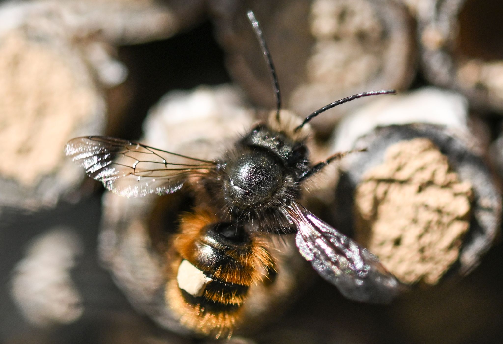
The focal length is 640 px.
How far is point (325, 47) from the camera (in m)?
0.039
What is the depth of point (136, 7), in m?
0.039
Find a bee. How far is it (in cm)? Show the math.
Pixel: (236, 214)
Opposite edges: (68, 144), (400, 285)
Apparent span = √((400 − 68)² + (285 − 144)²) = 361 px
Physical span ≈ 1.9 cm
Depth = focal length × physical span / apparent span = 640 × 1.9 / 361 = 3.4 cm
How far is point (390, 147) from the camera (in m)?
0.033
